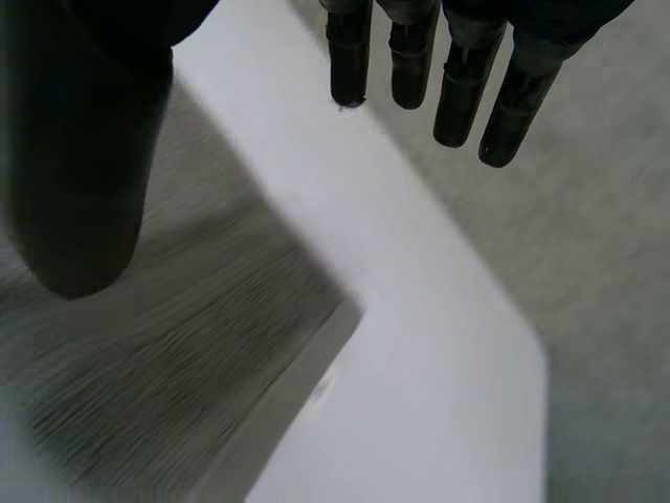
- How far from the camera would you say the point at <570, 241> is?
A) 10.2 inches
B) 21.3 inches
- B) 21.3 inches
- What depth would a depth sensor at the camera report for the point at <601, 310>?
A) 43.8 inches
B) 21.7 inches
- B) 21.7 inches
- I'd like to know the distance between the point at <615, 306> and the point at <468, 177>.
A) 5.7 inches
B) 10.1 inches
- B) 10.1 inches
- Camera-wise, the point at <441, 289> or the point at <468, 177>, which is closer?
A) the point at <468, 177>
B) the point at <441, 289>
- B) the point at <441, 289>
